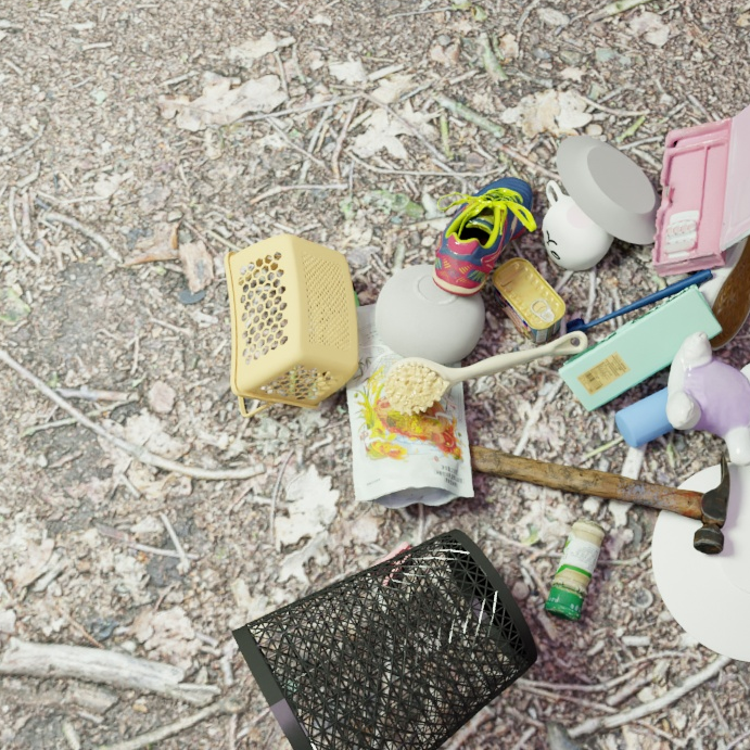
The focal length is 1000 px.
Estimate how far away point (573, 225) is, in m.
1.218
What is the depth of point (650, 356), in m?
1.119
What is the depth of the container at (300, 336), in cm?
118.2
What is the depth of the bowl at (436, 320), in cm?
119.3
